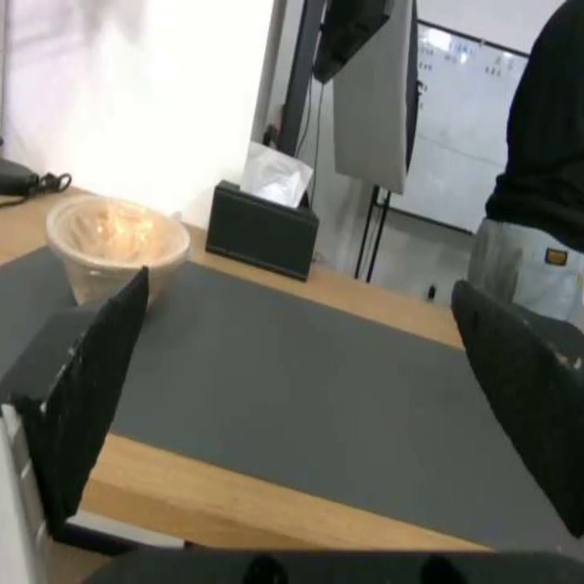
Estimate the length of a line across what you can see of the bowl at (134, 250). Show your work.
True span ≈ 12.9 cm
Edge pixels: (51, 249), (189, 251)
Span in the image = √((189 - 51)² + (251 - 249)²) = 138 px
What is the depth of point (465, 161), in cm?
257.8
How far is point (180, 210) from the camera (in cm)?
85.8
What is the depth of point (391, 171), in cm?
178.5
